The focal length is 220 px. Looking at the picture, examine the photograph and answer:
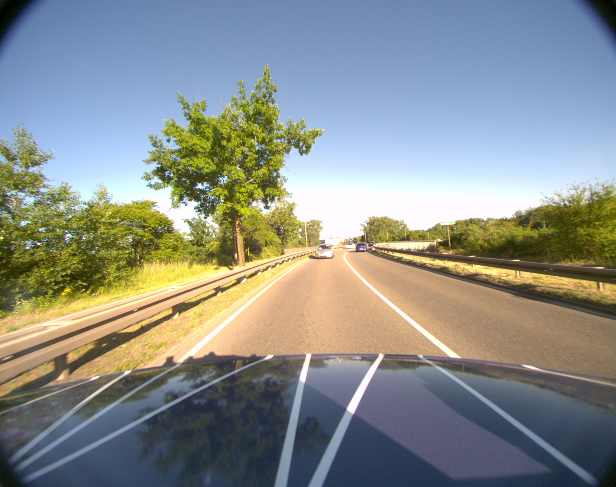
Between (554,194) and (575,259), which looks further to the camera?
(554,194)

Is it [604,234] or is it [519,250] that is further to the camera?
[519,250]

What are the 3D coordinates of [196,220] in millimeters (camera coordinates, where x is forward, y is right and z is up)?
(28038, -14647, 3260)

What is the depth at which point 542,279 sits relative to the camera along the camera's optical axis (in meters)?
5.75

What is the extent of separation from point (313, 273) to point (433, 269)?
612 cm

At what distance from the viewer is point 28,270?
696cm

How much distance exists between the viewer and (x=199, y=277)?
42.4ft

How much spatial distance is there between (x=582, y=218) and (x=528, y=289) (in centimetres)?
561

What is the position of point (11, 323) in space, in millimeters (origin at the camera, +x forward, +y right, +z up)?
(6031, -8312, -2167)

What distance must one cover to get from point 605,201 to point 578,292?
4891 millimetres

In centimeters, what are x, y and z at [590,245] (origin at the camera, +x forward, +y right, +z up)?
(789, 1025, 2)

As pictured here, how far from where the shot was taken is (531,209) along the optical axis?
32.3ft

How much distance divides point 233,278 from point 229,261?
9760 mm

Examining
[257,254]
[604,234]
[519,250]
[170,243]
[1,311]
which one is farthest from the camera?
[257,254]

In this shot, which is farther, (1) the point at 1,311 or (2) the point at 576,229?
(2) the point at 576,229

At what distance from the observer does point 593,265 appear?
8.02 metres

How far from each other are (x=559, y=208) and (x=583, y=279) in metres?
6.44

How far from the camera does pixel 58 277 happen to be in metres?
7.35

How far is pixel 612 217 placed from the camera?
7655 mm

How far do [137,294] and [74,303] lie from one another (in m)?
2.17

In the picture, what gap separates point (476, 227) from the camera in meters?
15.3

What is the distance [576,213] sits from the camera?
8.20 meters

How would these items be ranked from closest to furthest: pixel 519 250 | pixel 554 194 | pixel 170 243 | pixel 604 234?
pixel 604 234
pixel 554 194
pixel 519 250
pixel 170 243
